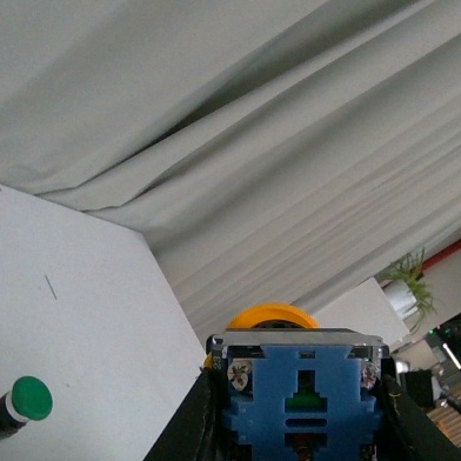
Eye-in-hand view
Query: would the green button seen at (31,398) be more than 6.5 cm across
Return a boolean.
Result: false
